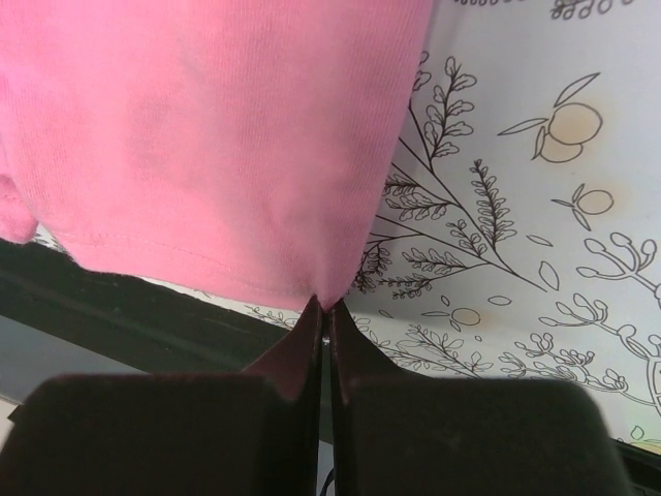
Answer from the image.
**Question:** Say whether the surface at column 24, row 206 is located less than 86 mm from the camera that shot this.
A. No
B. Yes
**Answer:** A.

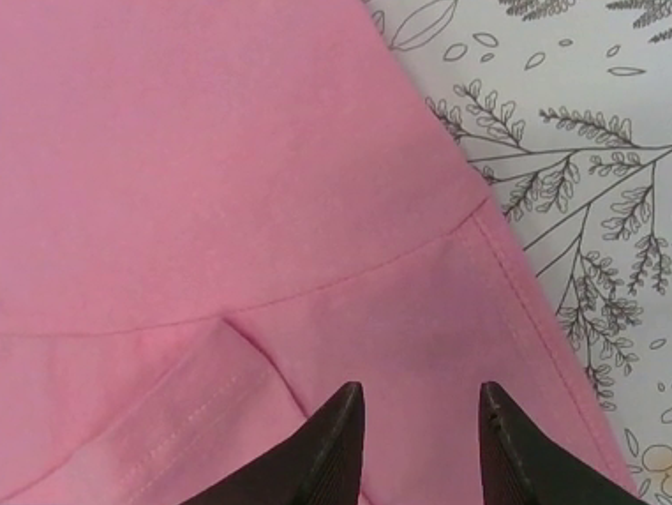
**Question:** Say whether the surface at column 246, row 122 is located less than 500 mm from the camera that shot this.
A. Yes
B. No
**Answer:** A.

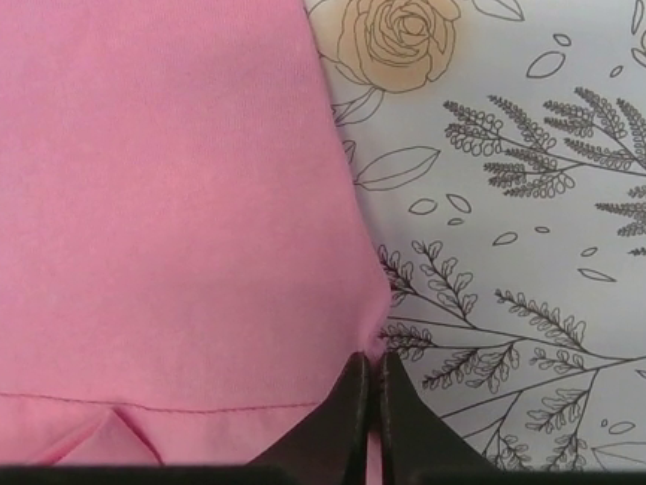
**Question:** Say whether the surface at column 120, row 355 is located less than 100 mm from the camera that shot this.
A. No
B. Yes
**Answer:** A.

